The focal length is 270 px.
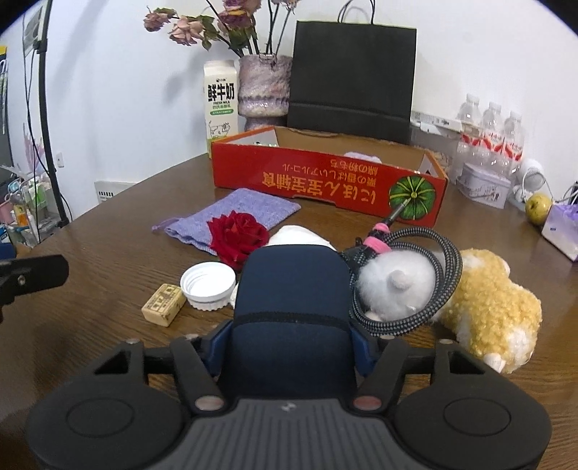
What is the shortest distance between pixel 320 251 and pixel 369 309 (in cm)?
5.0

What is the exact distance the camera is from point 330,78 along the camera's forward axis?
0.45 metres

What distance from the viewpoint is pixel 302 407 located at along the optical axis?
55 mm

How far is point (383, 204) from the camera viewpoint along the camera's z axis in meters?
0.32

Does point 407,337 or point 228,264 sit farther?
point 228,264

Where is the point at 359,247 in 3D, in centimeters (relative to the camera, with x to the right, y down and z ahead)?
(5.4, -1.0, 20.4)

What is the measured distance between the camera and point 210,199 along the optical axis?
1.191 ft

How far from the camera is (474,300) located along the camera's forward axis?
127 mm

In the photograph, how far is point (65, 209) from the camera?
3.945ft

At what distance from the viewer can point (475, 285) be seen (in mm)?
133

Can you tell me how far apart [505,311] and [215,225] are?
0.22m

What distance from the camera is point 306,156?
0.32 meters

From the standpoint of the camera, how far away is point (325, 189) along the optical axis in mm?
338

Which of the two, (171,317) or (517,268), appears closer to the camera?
(171,317)

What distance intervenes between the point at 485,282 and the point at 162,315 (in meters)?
0.21

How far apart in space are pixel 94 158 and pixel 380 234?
4.192ft

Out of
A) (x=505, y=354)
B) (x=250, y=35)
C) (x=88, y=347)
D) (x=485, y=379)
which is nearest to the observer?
(x=485, y=379)

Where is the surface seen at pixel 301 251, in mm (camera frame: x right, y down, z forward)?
(7, -6, 159)

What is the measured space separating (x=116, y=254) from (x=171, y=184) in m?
0.22

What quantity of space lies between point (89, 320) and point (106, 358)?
0.14m

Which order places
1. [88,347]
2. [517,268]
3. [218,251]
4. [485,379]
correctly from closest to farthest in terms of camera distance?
1. [485,379]
2. [88,347]
3. [218,251]
4. [517,268]

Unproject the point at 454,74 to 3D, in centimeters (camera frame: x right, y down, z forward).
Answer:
(38.4, -43.3, 42.4)

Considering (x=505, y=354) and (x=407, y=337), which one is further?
(x=407, y=337)
